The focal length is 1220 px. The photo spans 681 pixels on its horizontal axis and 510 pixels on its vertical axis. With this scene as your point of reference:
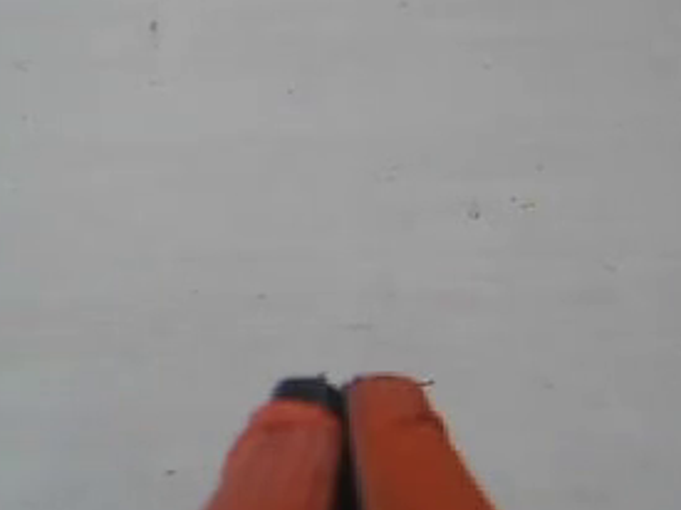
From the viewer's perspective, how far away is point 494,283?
1.285 feet

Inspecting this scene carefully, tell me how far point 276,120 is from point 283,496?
1.237 ft

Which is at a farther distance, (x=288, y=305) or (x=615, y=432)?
(x=288, y=305)

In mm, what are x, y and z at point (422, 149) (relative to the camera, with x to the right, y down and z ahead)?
(30, -39, 444)

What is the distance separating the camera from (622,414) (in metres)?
0.350

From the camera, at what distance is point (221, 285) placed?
39.7 centimetres

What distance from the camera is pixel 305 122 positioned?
461mm

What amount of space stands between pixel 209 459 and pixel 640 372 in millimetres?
127

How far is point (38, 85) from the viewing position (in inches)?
19.20

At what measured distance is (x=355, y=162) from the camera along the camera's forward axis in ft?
1.448

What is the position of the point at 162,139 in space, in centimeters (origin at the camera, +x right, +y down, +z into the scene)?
(-6.7, -4.3, 45.7)

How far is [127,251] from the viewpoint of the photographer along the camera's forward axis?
0.411 metres

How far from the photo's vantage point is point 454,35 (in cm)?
50.2

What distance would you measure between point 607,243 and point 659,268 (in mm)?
19

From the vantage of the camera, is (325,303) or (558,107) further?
(558,107)

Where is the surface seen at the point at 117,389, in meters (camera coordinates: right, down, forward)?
(-0.066, 0.039, 0.366)

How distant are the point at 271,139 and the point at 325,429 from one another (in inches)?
13.95

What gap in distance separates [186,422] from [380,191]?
4.55 inches

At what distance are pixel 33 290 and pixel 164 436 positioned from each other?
0.259ft

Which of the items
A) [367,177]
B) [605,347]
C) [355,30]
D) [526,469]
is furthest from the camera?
[355,30]

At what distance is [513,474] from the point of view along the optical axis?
337 millimetres

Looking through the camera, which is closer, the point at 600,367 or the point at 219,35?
the point at 600,367

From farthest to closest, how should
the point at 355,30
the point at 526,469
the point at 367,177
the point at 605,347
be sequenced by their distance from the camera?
the point at 355,30 > the point at 367,177 > the point at 605,347 > the point at 526,469
